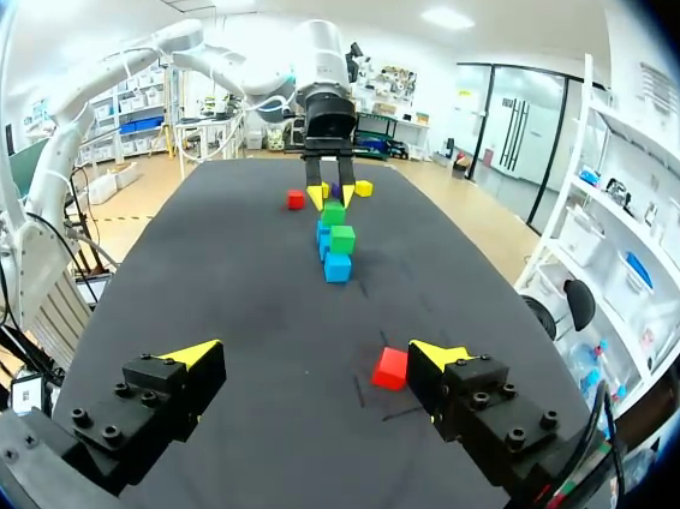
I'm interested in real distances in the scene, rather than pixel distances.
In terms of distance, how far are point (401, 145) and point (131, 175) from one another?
4.473 meters

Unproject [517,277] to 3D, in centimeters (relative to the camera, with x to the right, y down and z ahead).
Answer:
(155.9, 20.1, 182.8)

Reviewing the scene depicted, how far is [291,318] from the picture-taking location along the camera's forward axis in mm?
286

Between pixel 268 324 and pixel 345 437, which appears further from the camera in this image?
pixel 268 324

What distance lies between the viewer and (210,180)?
23.31 inches

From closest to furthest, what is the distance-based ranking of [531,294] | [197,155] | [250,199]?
1. [250,199]
2. [531,294]
3. [197,155]

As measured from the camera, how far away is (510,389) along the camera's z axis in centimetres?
5.6

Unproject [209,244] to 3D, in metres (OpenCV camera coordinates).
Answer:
(-0.211, -0.017, 0.375)

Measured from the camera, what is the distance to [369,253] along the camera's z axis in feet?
1.373

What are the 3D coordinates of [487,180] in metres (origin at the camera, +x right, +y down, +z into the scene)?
(2.611, -1.296, 3.811)

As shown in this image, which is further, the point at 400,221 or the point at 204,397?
the point at 400,221

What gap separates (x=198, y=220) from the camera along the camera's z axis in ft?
1.410

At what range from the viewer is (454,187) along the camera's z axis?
353.6 cm

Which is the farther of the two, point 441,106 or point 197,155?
point 441,106

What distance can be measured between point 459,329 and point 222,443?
305 millimetres

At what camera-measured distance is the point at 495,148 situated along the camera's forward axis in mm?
3508

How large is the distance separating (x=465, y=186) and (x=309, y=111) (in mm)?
4140

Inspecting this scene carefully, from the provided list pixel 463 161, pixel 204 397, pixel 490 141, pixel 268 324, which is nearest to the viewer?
pixel 204 397

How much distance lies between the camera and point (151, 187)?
223.7cm

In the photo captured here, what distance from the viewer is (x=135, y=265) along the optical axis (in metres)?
0.302

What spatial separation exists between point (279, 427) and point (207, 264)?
0.829 feet

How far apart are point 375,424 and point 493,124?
486.0 cm

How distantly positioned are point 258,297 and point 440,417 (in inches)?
10.74
